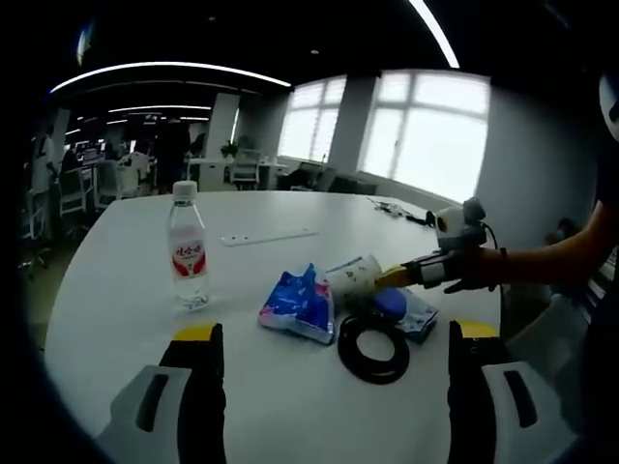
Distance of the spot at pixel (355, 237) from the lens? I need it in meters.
0.66 meters
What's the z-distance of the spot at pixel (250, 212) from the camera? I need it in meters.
0.69 meters
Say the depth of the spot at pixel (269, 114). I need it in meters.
4.45 meters
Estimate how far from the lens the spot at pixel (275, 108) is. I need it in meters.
4.27 meters
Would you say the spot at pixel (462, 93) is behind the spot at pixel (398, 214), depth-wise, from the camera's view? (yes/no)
Yes
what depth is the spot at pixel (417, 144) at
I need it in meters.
2.28 meters
